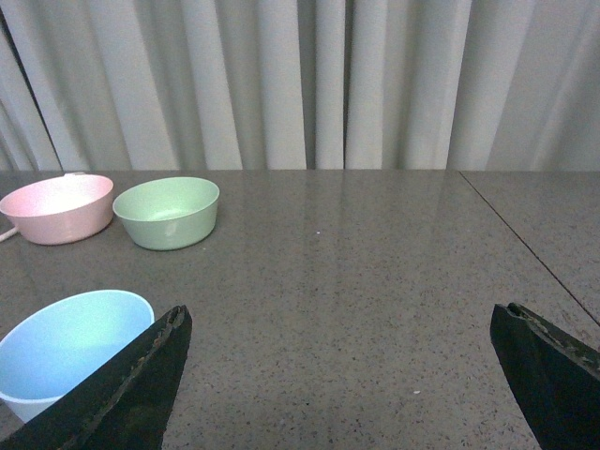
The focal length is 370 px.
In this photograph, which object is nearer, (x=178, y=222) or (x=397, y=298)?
(x=397, y=298)

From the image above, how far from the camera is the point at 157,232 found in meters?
0.386

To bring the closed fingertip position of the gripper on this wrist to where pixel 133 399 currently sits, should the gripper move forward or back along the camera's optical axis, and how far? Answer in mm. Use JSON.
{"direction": "back", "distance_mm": 29}

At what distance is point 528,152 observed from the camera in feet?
2.071

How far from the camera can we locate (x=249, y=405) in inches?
9.68

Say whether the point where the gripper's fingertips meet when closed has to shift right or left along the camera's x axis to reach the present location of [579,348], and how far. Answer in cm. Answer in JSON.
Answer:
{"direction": "right", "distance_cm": 5.1}

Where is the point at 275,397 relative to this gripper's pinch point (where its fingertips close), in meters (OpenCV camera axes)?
(-0.025, 0.091, 0.151)

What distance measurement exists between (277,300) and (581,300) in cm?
27.5

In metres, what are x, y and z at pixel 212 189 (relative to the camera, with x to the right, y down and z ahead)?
(-0.106, -0.048, 0.450)

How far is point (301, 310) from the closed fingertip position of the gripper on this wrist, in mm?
228

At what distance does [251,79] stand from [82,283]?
38.1 centimetres

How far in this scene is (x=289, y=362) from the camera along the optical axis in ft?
0.903

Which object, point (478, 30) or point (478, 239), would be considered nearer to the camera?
point (478, 239)

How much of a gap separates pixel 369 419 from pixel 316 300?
0.388ft

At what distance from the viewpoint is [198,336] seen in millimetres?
299

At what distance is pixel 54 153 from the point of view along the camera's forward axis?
63.0 centimetres

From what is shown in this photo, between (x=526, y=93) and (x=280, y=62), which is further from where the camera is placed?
(x=526, y=93)

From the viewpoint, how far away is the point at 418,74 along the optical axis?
0.561 m

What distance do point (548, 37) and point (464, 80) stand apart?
0.121 metres

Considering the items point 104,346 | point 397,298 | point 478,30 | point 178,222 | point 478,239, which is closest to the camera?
point 104,346

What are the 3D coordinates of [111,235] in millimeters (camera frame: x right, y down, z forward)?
(-221, 7, 434)

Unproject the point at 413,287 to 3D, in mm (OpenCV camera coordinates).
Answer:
(107, 54, 350)

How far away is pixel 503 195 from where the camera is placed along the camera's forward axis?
53.1 centimetres

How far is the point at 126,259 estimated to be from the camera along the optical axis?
0.394 meters

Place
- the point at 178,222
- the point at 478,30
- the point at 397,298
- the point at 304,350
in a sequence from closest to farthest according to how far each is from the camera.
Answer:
the point at 304,350
the point at 397,298
the point at 178,222
the point at 478,30

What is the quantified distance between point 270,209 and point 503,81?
40.3cm

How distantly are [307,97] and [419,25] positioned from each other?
7.47 inches
